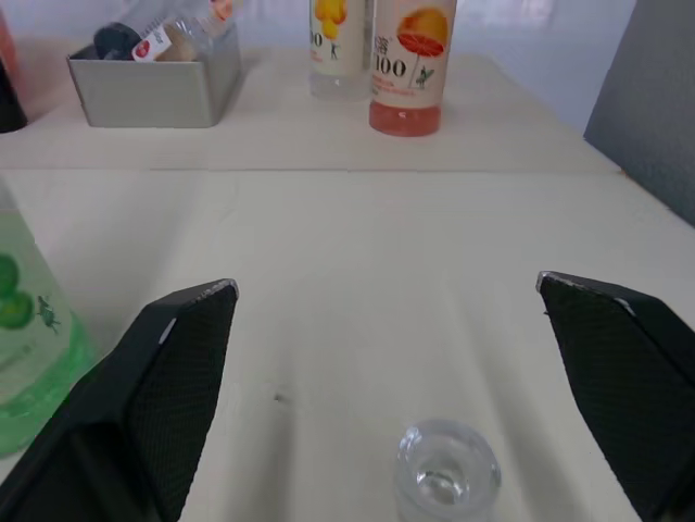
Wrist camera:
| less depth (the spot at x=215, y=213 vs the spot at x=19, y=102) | spot at x=215, y=213 |
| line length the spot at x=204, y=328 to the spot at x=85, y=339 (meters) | 0.113 |
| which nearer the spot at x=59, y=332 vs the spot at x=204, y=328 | spot at x=204, y=328 |
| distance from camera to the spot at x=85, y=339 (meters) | 0.165 |
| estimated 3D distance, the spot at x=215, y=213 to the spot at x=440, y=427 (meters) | 0.181 |
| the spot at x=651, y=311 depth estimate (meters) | 0.072 |
